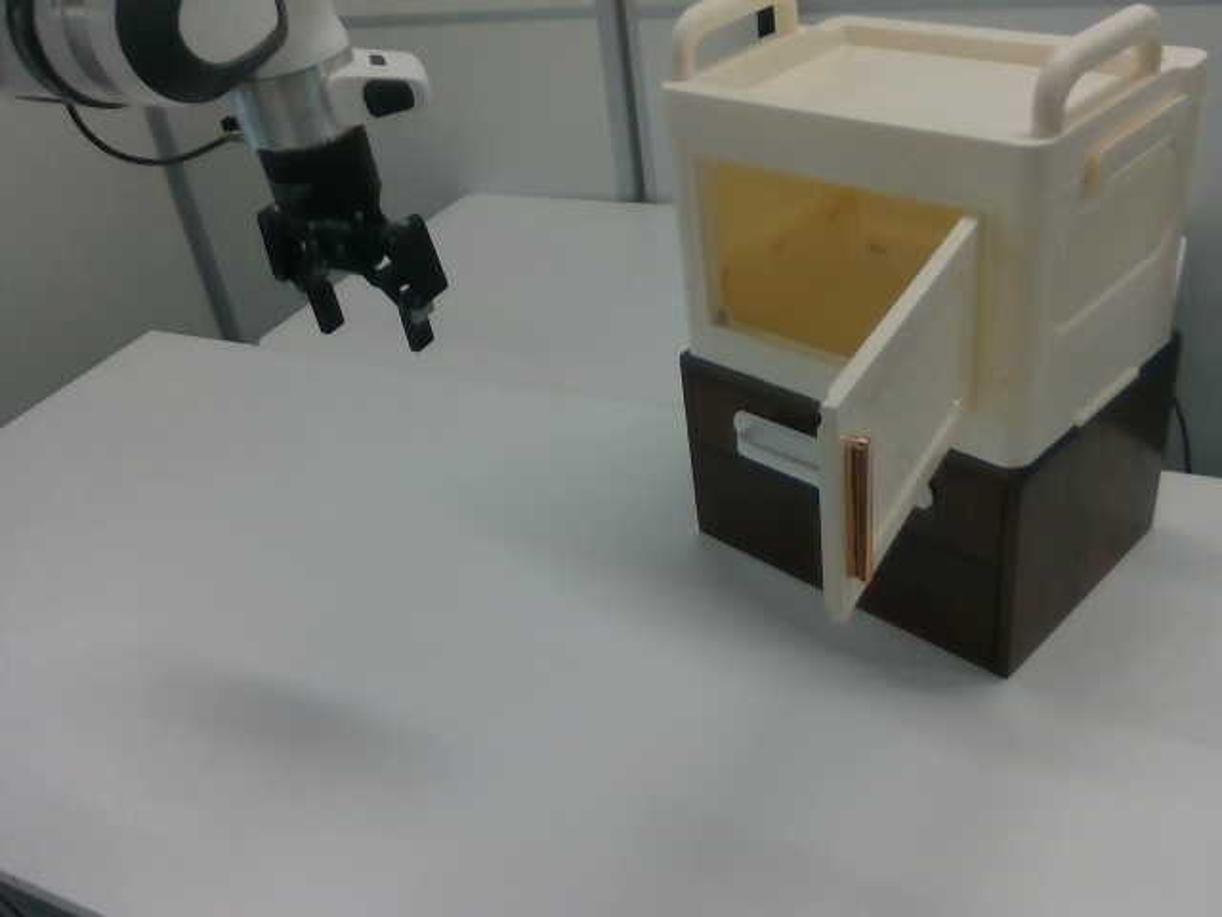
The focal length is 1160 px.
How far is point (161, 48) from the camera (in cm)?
64.5
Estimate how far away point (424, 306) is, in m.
0.857
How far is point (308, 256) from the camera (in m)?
0.858
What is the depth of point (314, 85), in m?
0.749
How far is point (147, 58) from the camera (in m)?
0.646
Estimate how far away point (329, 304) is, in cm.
91.2
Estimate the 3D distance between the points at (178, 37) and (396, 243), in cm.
20.5
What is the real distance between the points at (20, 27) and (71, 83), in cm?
3.9
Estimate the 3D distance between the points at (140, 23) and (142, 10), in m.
0.007
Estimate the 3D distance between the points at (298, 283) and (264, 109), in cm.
16.8
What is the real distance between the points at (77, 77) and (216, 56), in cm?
8.8
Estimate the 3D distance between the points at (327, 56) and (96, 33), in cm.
15.2
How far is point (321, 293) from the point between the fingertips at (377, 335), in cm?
5.5
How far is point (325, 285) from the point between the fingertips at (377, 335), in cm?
5.7
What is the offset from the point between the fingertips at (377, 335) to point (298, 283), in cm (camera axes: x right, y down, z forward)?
-5.8, -3.9, -0.9
